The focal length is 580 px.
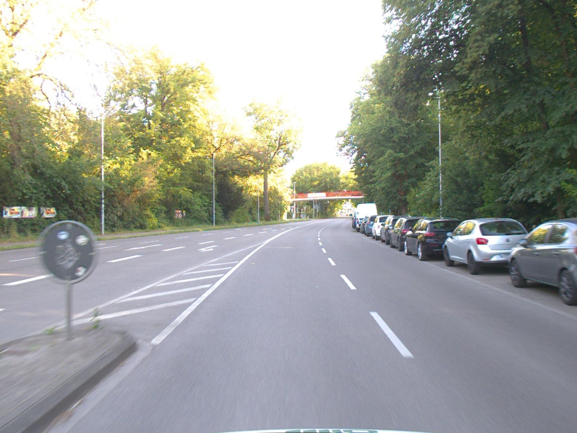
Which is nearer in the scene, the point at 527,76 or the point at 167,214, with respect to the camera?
the point at 527,76

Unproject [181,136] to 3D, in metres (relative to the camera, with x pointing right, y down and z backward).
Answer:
(-10.77, -7.69, -59.03)

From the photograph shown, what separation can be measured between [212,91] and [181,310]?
54306 millimetres

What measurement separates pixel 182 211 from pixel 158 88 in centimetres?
1256

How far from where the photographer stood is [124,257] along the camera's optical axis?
70.6 ft

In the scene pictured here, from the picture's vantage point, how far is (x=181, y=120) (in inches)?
2245

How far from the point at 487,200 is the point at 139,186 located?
2562 cm

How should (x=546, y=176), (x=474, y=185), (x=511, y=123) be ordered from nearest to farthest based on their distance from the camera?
(x=546, y=176) < (x=511, y=123) < (x=474, y=185)

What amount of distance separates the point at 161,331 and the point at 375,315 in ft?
11.2

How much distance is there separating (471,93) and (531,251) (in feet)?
51.2

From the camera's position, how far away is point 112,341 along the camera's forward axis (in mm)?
6731

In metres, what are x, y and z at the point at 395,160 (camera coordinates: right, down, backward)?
(10.53, -5.28, -57.35)

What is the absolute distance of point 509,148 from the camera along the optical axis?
26.7 m

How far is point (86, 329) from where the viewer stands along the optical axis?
801cm

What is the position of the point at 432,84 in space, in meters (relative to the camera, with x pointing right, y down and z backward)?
(5.60, -4.87, -22.47)

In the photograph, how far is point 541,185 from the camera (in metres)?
21.2

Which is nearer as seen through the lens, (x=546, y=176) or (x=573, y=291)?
(x=573, y=291)

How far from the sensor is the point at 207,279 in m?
14.4

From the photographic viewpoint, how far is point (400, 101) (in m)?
24.0

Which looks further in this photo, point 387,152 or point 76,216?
point 387,152

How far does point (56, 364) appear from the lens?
5796mm

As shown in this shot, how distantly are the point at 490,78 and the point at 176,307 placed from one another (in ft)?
53.0

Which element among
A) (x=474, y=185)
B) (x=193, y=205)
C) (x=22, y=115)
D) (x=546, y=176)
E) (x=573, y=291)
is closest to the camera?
(x=573, y=291)
